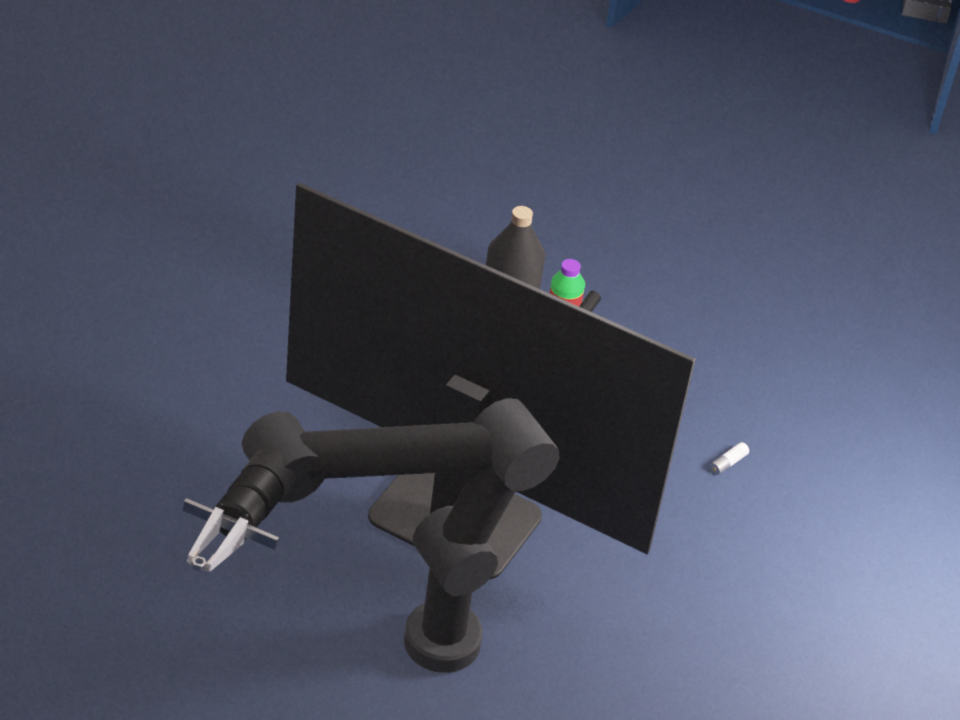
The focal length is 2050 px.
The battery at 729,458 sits 314 cm from the camera.
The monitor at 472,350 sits 279 cm from the camera.
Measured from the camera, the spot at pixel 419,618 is 282 cm away.
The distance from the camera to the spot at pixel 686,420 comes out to 322 cm.
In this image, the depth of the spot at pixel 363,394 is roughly 295 cm.
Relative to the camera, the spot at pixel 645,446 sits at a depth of 273 cm.
